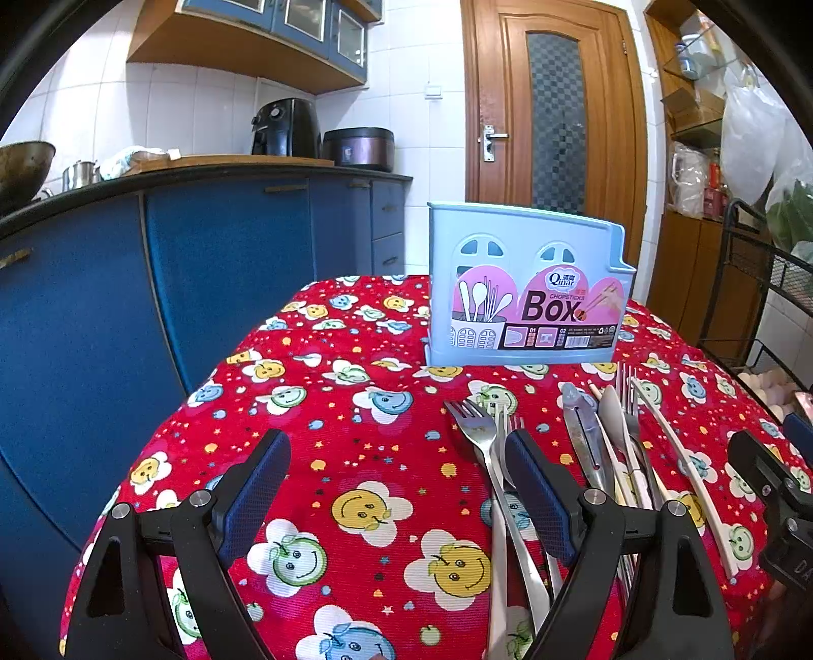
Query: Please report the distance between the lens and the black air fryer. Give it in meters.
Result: Roughly 0.776 meters.
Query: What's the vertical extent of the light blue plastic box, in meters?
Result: Its top is 0.128 meters up.
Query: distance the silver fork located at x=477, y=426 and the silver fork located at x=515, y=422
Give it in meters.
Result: I get 0.039 meters.
